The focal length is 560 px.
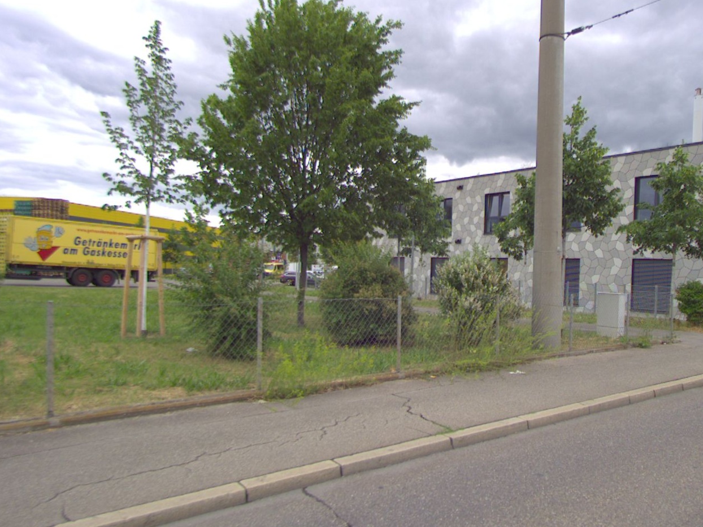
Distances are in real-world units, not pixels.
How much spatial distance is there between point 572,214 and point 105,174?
9.37 metres

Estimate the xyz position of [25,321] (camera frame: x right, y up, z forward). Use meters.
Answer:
(-6.83, -1.18, 12.67)

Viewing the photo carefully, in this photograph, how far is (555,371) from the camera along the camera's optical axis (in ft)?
26.3

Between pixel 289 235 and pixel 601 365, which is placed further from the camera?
pixel 289 235

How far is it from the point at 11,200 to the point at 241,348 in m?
56.7

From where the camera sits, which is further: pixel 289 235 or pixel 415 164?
pixel 415 164

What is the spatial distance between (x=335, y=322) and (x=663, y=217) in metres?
11.5

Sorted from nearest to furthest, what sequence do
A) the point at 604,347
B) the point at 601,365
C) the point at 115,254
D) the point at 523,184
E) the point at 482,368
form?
the point at 482,368
the point at 601,365
the point at 604,347
the point at 523,184
the point at 115,254

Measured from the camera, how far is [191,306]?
9.14 meters

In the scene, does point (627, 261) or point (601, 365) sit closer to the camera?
point (601, 365)

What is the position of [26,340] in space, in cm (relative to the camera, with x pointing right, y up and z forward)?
(-533, -125, 995)

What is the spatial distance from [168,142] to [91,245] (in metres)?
30.2

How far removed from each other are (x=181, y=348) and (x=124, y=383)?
2689 millimetres

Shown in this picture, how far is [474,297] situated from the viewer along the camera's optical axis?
986cm

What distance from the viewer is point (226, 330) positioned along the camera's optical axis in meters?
8.68

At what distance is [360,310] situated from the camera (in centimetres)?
1070

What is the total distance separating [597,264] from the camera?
2745 centimetres

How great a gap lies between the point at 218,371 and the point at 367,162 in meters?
9.04

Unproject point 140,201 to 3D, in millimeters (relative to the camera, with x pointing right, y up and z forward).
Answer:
(-3697, 1043, 10475)

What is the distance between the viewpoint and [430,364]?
28.4 ft

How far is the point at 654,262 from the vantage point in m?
25.0

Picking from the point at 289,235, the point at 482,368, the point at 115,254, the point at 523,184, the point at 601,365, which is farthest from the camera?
the point at 115,254

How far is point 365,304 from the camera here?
34.5 ft
